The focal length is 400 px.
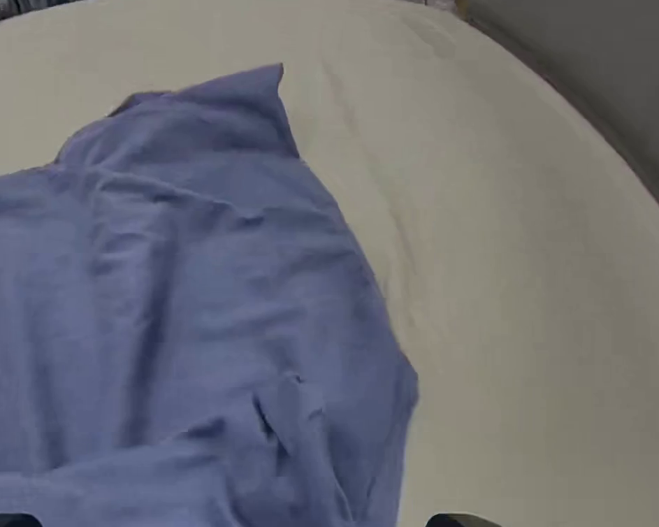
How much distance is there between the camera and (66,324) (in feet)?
0.603

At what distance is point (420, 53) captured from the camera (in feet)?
1.911

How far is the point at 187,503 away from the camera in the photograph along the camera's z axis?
0.138 meters

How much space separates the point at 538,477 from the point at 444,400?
2.76 inches

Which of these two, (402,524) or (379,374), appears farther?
(379,374)

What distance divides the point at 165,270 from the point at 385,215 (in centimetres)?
15.4

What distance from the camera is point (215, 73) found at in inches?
16.64

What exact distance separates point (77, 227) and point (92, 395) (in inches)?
5.09

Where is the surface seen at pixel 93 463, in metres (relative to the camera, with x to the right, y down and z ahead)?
(-0.103, 0.087, 0.138)

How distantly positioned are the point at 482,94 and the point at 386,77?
0.140 meters

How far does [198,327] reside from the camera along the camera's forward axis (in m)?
0.198

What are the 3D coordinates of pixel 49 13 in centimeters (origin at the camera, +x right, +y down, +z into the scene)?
(-66.9, -72.3, 76.2)

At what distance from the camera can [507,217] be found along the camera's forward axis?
0.317 m

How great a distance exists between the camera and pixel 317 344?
205 mm

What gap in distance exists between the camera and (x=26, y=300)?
0.189 meters

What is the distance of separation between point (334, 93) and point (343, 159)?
0.435 feet

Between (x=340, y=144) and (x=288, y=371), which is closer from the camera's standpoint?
(x=288, y=371)

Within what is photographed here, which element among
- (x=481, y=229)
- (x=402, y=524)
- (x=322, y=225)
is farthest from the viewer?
(x=481, y=229)

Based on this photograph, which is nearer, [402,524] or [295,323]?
[402,524]

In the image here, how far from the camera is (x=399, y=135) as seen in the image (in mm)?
370

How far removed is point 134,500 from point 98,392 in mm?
58

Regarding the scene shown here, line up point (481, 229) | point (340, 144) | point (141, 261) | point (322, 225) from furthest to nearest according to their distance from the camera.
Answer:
point (340, 144), point (481, 229), point (322, 225), point (141, 261)

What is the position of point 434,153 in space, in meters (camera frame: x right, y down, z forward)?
(0.099, -0.102, 0.360)
